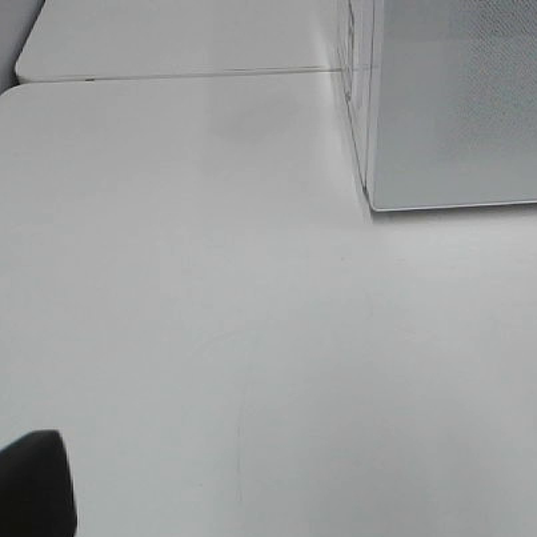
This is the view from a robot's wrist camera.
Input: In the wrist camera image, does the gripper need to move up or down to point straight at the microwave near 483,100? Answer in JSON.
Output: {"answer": "up"}
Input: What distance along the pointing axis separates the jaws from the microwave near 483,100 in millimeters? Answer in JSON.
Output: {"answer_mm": 364}
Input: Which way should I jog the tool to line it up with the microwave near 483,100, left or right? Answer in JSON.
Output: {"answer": "right"}
